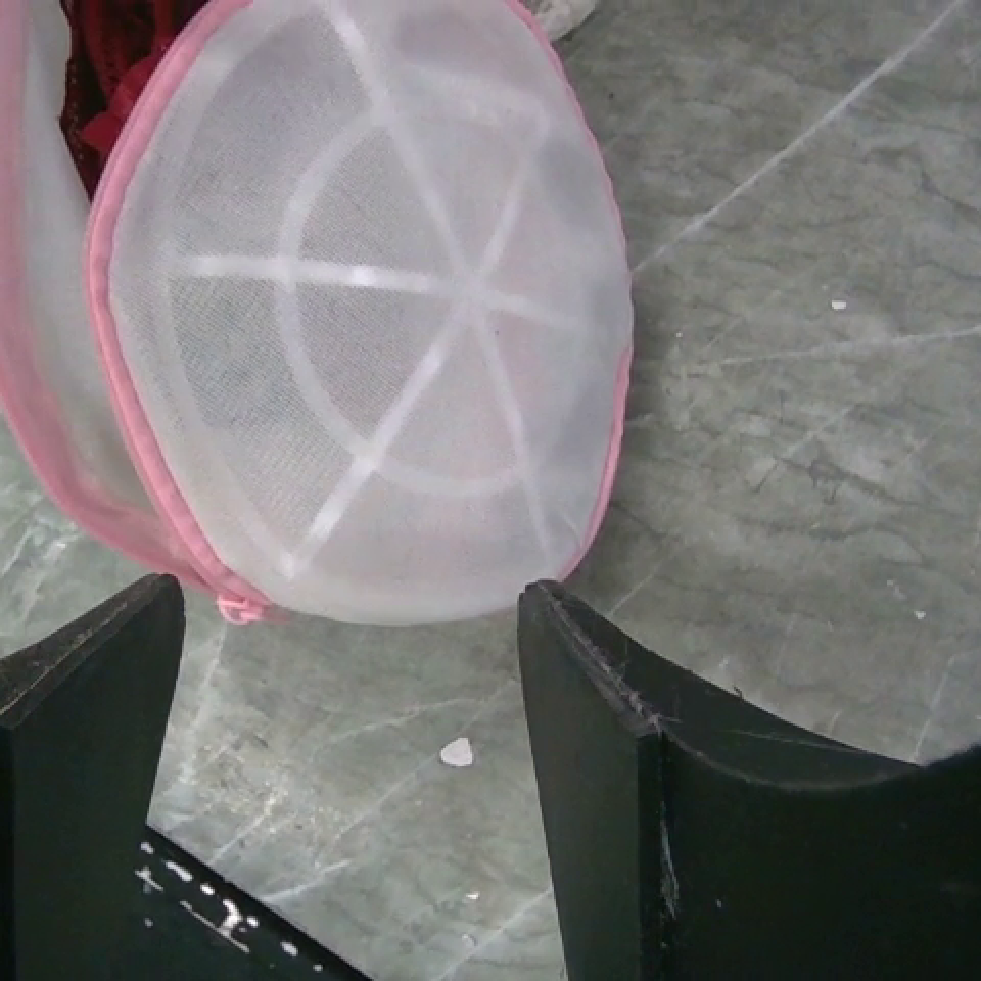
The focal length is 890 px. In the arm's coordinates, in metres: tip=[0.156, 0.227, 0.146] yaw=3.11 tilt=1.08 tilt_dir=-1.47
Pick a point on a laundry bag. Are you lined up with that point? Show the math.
Laundry bag: pixel (305, 328)
Going straight down, the gripper lands at: (427, 615)
Gap right in the picture ≈ -0.018 m
Gap up in the picture ≈ 0.059 m
Picture right, in the arm's axes = (cos(yaw), sin(yaw)) = (cos(3.11), sin(3.11)) = (-1.000, 0.032)
Picture up, in the arm's axes = (-sin(yaw), cos(yaw)) = (-0.032, -1.000)
Move = gap right * picture right + gap up * picture up = -0.018 * (-1.000, 0.032) + 0.059 * (-0.032, -1.000) = (0.016, -0.060) m
Target = tip + move = (0.156, 0.227) + (0.016, -0.060) = (0.172, 0.167) m
Distance to move = sqrt(0.016^2 + (-0.060)^2) = 0.062 m
Lined up (within 0.02 m)? 0.062 >= 0.02, so no
